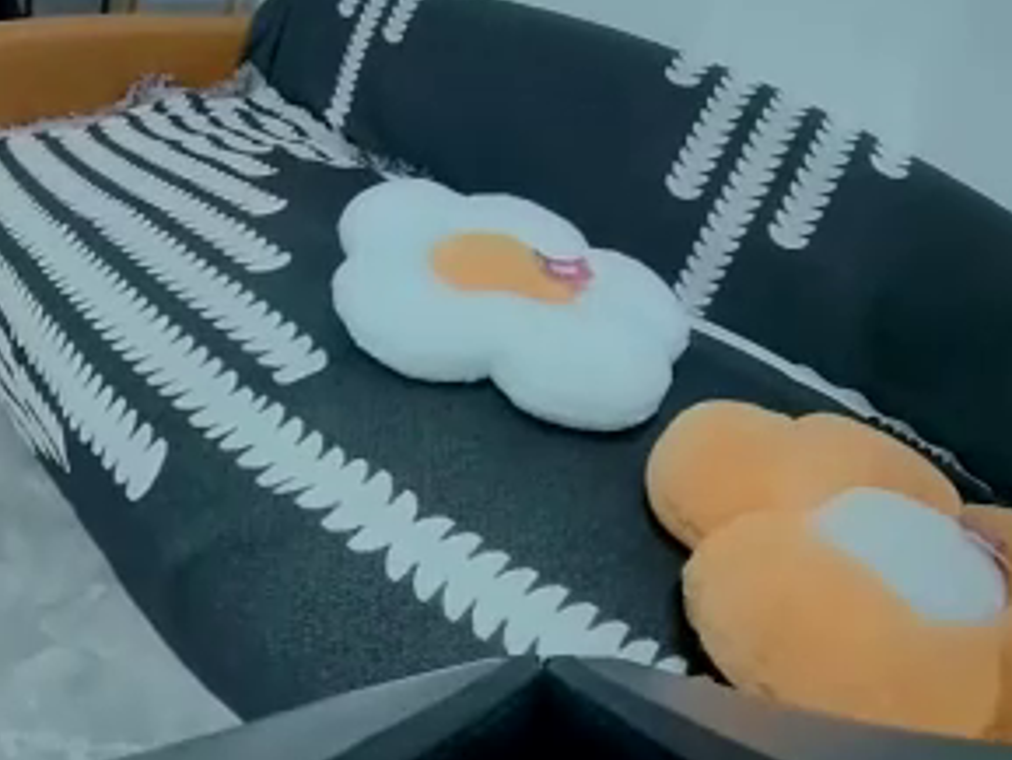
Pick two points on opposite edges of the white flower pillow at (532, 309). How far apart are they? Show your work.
True size ≈ 26.5 cm
Edges: (346, 250), (676, 355)
Apparent size = √((676 - 346)² + (355 - 250)²) = 346 px
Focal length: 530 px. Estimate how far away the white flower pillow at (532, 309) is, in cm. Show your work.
Depth = focal length × true size / apparent size = 530 × 26.5 / 346 = 40.6 cm
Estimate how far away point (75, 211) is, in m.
0.422
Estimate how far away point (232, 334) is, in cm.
35.3
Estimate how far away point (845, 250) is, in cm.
51.7
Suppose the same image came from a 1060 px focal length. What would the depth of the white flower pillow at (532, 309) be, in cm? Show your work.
Depth = focal length × true size / apparent size = 1060 × 26.5 / 346 = 81.2 cm
